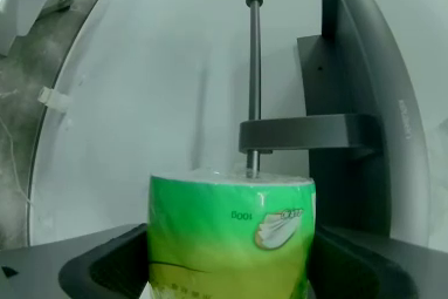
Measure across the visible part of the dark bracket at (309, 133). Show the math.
Actual size: about 1.7 cm
Endpoints: (309, 116), (309, 149)
Size in pixels = 149 - 116 = 33 px
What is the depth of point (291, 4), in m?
0.210
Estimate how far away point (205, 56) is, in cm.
24.1
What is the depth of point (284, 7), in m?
0.213
